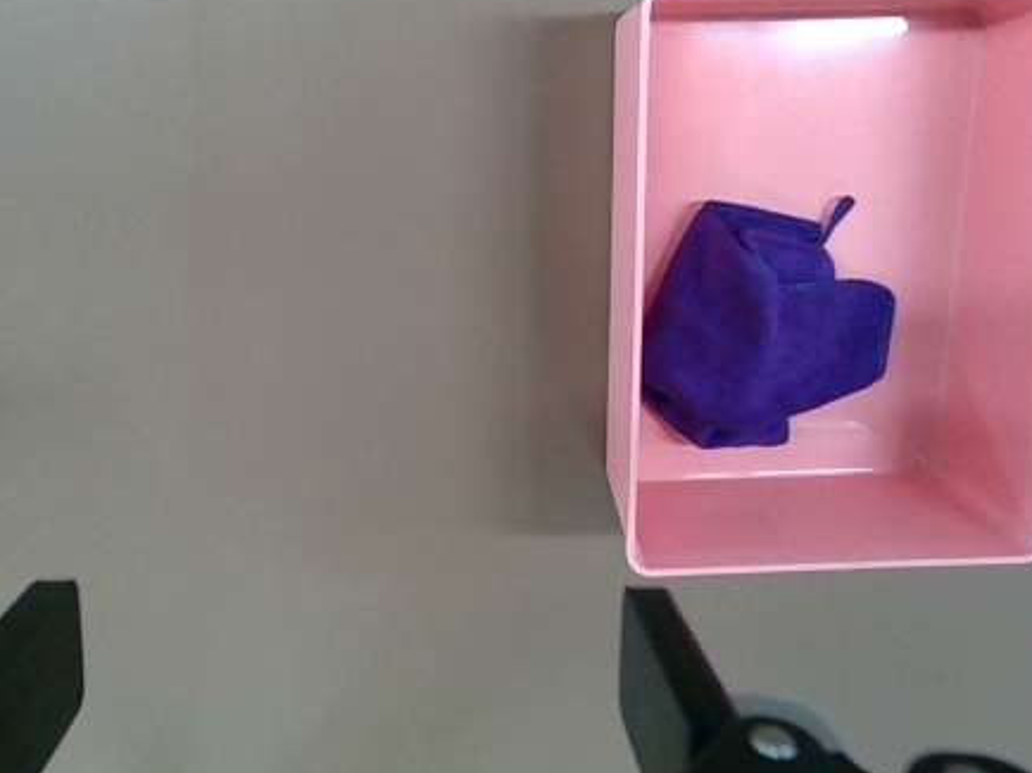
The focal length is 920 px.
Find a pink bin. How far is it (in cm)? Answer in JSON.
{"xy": [845, 531], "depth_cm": 54.7}
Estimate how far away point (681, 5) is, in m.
0.516
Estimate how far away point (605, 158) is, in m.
0.567
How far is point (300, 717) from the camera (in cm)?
64.6
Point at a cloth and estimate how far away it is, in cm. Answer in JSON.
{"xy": [762, 327], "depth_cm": 53.7}
